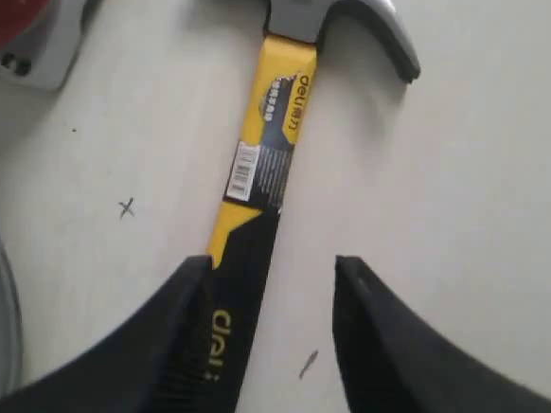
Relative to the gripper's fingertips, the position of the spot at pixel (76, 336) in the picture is lower.
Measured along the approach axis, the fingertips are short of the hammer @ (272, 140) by 7.6 cm.
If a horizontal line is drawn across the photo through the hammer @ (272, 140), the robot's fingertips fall below it.
